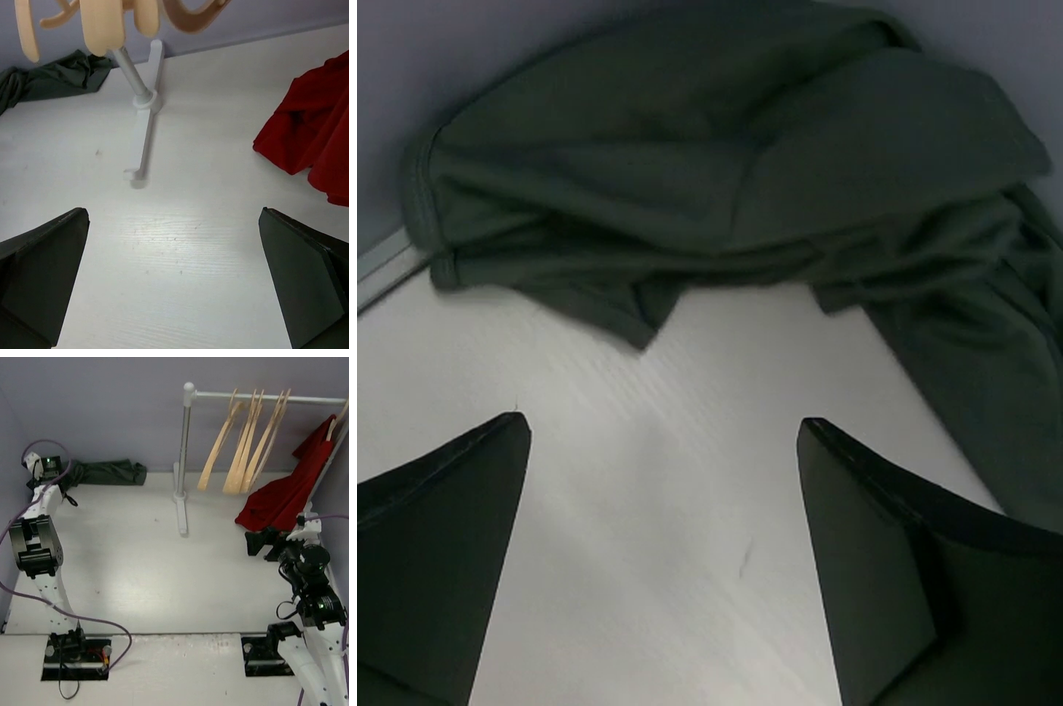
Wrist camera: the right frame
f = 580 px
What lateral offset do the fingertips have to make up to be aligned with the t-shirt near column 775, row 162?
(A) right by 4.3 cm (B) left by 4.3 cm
(A)
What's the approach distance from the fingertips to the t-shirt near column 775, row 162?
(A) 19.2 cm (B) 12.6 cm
(B)
